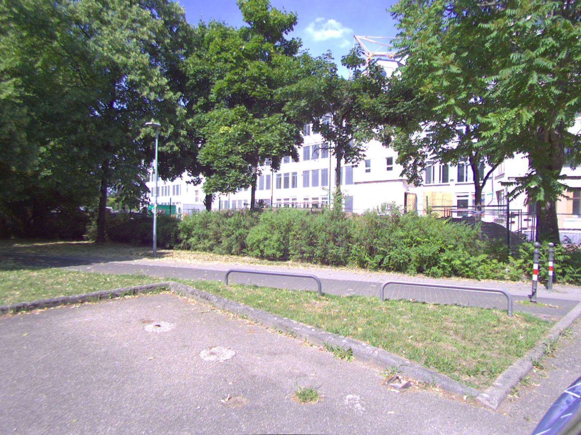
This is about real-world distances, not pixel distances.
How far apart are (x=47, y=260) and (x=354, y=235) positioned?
9.37m

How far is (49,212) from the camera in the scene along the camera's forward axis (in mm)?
20893

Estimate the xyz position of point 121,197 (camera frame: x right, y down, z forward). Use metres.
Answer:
(-6.86, -0.76, 14.50)

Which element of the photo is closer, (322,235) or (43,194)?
(322,235)

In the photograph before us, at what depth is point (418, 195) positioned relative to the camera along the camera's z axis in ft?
145

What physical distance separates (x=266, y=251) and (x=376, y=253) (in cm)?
344

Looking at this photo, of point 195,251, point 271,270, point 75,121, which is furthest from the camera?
point 75,121

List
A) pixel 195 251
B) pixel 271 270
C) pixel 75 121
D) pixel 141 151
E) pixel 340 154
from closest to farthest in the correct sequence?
pixel 271 270 < pixel 340 154 < pixel 195 251 < pixel 75 121 < pixel 141 151

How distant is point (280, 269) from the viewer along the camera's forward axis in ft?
33.4

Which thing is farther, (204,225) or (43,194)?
(43,194)

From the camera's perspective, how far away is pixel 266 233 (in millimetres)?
11856

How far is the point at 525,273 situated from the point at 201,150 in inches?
428

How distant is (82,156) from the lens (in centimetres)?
1268

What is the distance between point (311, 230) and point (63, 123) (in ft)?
32.3

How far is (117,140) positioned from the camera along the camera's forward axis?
45.5ft

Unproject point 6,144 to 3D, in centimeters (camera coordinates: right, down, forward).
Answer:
(-730, -182, 916)

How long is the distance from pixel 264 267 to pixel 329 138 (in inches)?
199

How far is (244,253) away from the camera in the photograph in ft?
41.3

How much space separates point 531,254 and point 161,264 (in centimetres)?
1008

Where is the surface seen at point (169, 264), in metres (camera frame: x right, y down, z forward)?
(-3.54, 1.33, 10.50)

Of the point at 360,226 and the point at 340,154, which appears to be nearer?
the point at 360,226

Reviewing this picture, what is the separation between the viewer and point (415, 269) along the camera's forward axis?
383 inches

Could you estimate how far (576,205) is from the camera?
35681 millimetres
